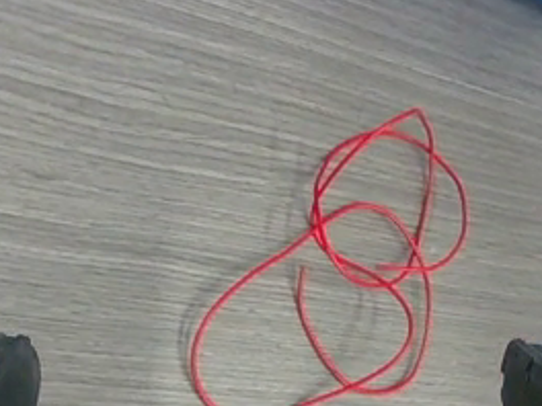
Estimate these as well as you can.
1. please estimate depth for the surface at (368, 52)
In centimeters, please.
roughly 34.8 centimeters
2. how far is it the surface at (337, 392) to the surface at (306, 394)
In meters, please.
roughly 0.012 meters
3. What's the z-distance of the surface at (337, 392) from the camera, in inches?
roughly 11.9 inches
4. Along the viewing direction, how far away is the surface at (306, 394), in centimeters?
roughly 30.2 centimeters
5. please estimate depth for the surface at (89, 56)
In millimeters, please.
roughly 286 millimeters
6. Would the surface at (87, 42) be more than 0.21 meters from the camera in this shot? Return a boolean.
true
